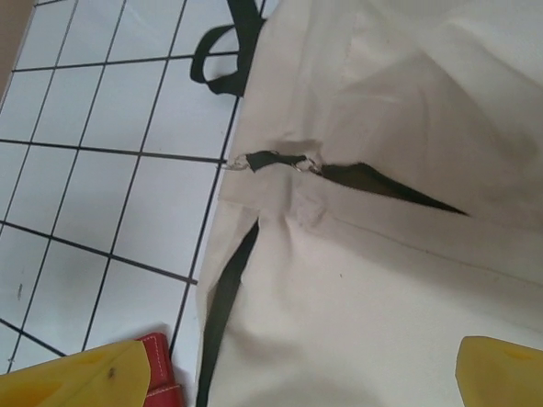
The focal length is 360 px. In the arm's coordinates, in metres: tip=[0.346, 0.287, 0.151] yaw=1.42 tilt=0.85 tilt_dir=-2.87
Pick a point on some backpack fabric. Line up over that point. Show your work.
Backpack fabric: pixel (413, 303)
Going straight down, the gripper lands at: (392, 344)
Gap right in the picture: about 0.013 m
Gap up in the picture: about 0.019 m
Picture right, in the arm's axes = (cos(yaw), sin(yaw)) = (cos(1.42), sin(1.42)) = (0.150, 0.989)
Picture up, in the arm's axes = (-sin(yaw), cos(yaw)) = (-0.989, 0.150)
Move = gap right * picture right + gap up * picture up = 0.013 * (0.150, 0.989) + 0.019 * (-0.989, 0.150) = (-0.017, 0.016) m
Target = tip + move = (0.346, 0.287) + (-0.017, 0.016) = (0.329, 0.303) m
Length of the move = sqrt((-0.017)^2 + 0.016^2) = 0.023 m
Lined up already (within 0.02 m)? 0.023 >= 0.02, so no
